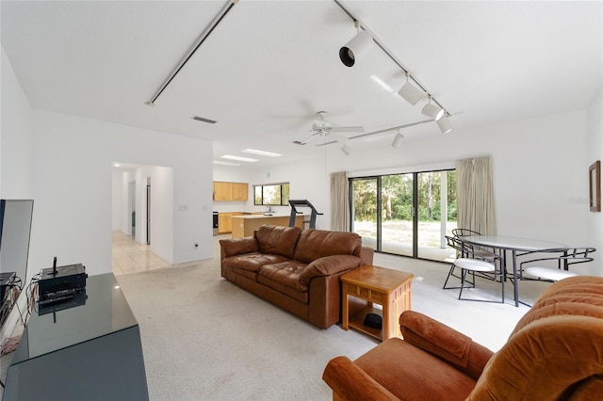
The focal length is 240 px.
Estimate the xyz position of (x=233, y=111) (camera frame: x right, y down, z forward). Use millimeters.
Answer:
(-1015, -1323, 3625)

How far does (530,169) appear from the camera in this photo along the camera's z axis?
4008 mm

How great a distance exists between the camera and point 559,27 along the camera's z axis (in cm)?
189

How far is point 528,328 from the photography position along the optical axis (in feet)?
2.12

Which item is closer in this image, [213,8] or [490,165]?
[213,8]

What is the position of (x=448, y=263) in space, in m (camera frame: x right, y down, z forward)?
(2.98, 1.27, 4.93)

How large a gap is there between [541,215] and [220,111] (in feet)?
17.5

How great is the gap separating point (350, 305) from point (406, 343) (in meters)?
1.17

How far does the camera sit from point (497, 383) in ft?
2.22

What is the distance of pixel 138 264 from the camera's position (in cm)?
502

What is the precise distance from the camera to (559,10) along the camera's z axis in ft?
5.65

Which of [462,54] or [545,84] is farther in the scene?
[545,84]

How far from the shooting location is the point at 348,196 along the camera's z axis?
6.47 metres

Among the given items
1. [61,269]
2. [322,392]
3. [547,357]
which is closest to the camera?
[547,357]

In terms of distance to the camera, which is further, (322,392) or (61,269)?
(61,269)

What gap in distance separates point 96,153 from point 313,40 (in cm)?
406

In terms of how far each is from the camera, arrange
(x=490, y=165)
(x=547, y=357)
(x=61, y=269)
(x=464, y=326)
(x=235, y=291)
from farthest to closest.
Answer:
1. (x=490, y=165)
2. (x=235, y=291)
3. (x=464, y=326)
4. (x=61, y=269)
5. (x=547, y=357)

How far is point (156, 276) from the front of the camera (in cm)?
420

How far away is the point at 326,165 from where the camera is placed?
698 centimetres

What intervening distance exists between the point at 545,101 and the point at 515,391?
4247mm

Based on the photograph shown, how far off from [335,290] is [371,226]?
4087 mm

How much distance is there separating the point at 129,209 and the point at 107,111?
5954 mm

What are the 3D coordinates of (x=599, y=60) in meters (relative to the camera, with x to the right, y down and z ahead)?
(2.88, -1.35, 2.35)
